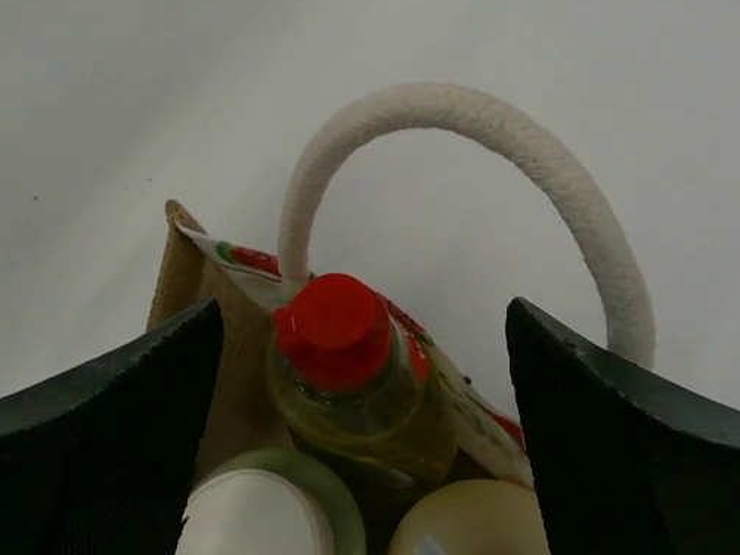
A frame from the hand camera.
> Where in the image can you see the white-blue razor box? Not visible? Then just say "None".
None
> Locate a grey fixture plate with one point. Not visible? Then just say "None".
None
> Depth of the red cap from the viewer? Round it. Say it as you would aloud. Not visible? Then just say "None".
Fourteen centimetres
